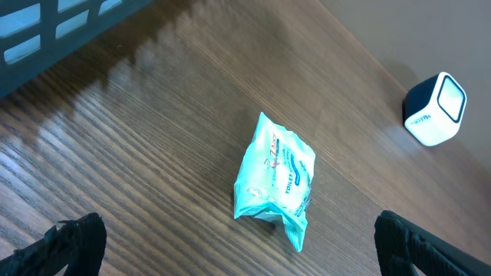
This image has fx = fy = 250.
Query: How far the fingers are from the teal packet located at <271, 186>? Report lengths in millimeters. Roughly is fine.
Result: Estimated at 118 mm.
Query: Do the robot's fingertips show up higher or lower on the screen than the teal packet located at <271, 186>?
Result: The robot's fingertips are lower in the photo.
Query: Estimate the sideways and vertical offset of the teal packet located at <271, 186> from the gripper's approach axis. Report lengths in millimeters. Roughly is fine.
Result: Move 22 mm to the right and 57 mm down.
